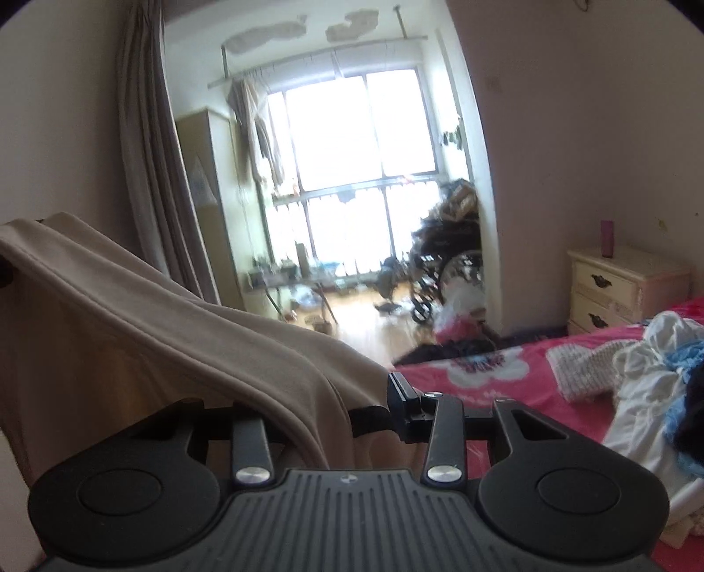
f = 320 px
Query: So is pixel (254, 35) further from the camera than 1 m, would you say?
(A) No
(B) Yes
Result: B
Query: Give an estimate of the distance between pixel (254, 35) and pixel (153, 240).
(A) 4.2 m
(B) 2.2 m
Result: B
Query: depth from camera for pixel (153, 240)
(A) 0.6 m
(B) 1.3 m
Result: B
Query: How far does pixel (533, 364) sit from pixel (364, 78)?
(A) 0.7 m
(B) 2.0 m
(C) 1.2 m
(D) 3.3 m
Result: D
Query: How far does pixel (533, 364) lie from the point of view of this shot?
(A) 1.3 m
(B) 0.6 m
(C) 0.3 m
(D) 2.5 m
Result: B
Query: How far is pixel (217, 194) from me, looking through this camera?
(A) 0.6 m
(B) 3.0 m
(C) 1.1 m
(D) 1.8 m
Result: D
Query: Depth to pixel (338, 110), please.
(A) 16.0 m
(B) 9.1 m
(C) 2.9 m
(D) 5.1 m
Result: C
